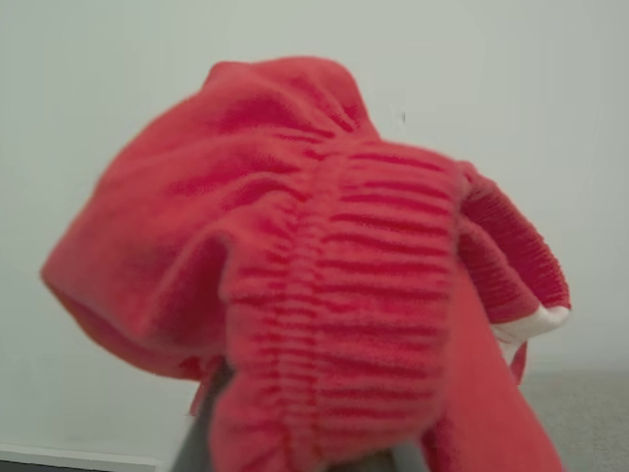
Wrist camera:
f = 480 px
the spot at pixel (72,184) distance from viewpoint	64.0 cm.
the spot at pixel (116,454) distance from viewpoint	77.3 cm.
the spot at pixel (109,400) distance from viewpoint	74.1 cm.
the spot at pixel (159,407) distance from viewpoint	73.1 cm.
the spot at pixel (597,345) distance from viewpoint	59.4 cm.
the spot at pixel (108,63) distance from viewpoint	58.4 cm.
